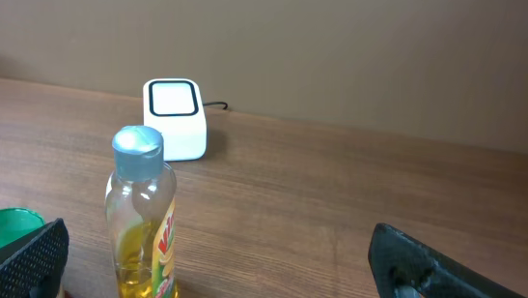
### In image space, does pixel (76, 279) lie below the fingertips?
yes

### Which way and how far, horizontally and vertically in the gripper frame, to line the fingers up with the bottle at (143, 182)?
left by 4.7 cm and down by 4.3 cm

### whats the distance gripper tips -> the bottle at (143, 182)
11.0 cm

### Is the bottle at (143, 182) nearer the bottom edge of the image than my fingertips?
no

